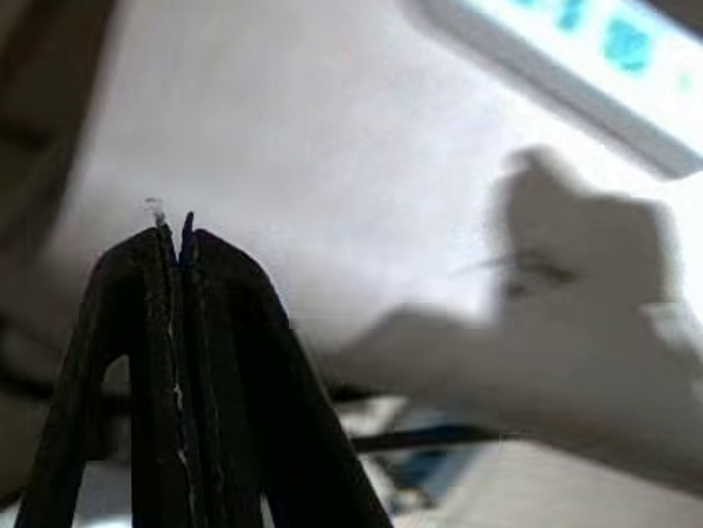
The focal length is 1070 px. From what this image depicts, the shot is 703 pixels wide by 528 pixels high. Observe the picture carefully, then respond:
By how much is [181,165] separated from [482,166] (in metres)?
0.152

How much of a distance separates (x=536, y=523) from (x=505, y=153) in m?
1.090

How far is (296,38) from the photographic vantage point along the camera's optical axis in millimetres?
485

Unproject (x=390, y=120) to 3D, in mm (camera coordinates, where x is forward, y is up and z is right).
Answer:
(504, 64, 14)

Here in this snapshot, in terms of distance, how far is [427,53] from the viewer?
0.523 m

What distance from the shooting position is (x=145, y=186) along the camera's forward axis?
1.422 ft

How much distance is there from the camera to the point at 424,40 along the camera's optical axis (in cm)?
52.3

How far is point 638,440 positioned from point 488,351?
9.8 cm

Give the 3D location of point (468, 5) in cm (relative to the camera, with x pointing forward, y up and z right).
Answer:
(51.7, 11.7, 4.9)

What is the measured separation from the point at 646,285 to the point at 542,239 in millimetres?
64

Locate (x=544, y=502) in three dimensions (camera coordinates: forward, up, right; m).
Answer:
(1.541, -0.324, 0.249)

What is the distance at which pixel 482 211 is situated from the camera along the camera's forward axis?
522 mm

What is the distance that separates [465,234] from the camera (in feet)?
1.692

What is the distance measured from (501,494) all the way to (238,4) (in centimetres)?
113.8

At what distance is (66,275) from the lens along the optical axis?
16.67 inches

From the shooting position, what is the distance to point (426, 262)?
50.3 centimetres

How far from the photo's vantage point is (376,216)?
1.615ft
